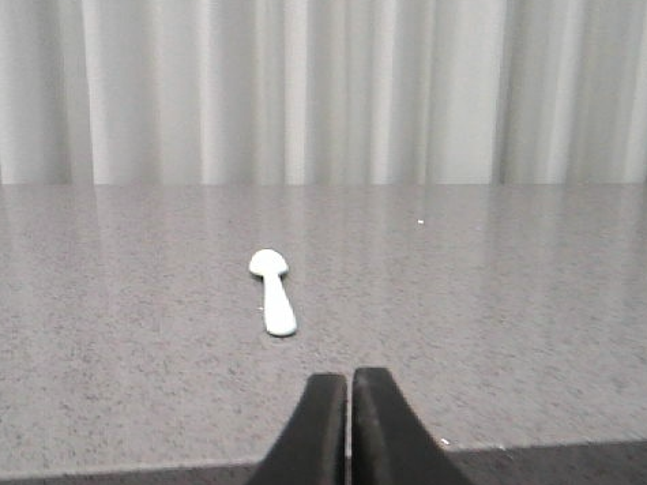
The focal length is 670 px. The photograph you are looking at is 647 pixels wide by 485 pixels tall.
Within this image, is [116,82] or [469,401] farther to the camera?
[116,82]

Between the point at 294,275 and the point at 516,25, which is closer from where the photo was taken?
the point at 294,275

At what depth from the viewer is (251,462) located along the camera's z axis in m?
0.333

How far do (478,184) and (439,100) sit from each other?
5.34 inches

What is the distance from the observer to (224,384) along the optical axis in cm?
40.3

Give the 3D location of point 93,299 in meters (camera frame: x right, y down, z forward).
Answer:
(-0.177, 0.044, 0.525)

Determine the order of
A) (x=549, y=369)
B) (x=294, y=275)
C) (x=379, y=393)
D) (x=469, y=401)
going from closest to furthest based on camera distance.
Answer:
(x=379, y=393) → (x=469, y=401) → (x=549, y=369) → (x=294, y=275)

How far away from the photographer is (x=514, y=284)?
1.881 ft

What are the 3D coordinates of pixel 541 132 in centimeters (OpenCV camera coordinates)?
(32.1, -16.2, 98.4)

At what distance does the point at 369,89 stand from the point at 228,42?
20.3cm

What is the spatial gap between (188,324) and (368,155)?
1.794ft

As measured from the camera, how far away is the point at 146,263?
1.999 feet

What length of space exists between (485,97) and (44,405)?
74.4 centimetres

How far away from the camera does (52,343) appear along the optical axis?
0.454 meters

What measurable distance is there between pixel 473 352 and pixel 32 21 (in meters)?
0.743

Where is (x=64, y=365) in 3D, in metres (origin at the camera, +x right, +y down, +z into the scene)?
(-0.160, 0.076, 0.424)

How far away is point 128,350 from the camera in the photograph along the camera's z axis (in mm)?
444

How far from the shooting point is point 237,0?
891 mm

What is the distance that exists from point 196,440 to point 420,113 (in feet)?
2.370

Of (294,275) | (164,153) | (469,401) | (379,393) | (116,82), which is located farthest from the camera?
(164,153)

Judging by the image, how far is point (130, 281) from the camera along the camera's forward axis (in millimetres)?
566

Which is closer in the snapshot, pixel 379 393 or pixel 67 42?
pixel 379 393

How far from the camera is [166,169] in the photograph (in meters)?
0.973
